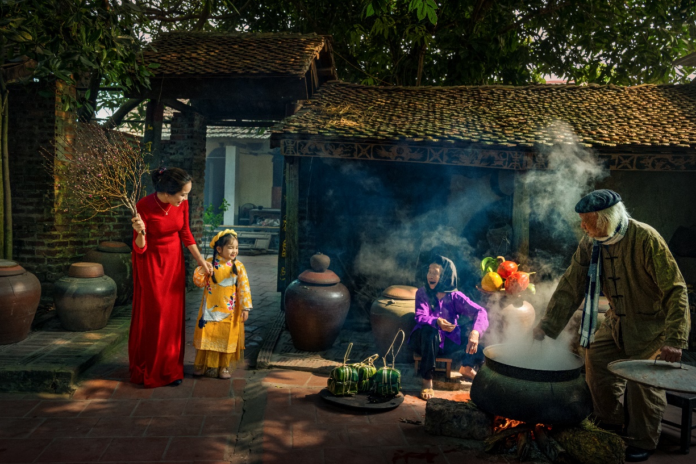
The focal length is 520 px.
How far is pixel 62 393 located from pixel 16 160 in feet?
14.9

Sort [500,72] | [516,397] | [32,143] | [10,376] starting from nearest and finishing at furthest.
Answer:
[516,397]
[10,376]
[32,143]
[500,72]

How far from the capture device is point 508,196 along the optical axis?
8.38 metres

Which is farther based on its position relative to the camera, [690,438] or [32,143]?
[32,143]

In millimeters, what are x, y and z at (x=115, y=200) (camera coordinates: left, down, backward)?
(4101, -562, -9148)

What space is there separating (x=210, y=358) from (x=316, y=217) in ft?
11.4

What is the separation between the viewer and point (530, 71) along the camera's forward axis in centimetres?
1532

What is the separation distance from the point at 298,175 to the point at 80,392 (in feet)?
13.1

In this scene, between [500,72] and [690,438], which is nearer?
[690,438]

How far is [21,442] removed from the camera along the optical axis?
13.8 ft

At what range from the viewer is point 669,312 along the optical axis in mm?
3990

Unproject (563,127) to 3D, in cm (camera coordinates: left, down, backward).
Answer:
(-330, -160, -788)

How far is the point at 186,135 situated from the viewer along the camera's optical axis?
11.0 metres

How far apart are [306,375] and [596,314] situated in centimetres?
330

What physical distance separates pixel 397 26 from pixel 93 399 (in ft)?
38.6

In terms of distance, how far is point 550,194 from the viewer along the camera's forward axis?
8.20 meters

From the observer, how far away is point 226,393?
216 inches

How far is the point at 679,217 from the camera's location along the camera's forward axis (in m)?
8.72

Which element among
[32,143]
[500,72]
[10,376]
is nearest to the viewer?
[10,376]

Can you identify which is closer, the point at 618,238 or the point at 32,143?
the point at 618,238

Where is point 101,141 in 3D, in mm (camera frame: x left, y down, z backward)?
(4175, -1534, -8794)

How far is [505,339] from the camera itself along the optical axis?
6449 millimetres

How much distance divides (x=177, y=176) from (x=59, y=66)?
223cm
